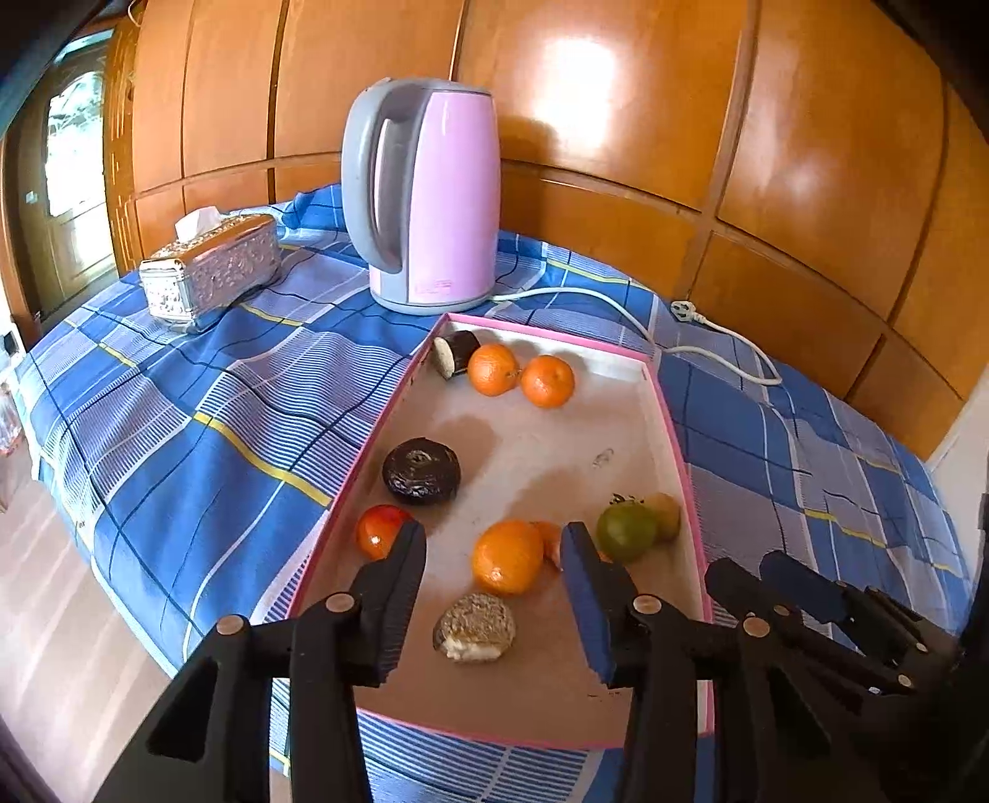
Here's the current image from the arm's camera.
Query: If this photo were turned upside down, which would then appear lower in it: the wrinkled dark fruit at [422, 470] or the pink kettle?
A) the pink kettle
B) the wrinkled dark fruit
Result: A
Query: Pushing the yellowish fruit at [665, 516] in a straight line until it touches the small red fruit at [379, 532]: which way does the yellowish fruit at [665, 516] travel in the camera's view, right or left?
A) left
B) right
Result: A
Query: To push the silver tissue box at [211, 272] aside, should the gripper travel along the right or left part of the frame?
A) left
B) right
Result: A
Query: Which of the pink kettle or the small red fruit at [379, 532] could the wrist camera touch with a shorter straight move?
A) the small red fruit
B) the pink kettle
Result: A
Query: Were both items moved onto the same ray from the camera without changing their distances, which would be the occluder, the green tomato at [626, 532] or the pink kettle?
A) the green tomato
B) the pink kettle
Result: A
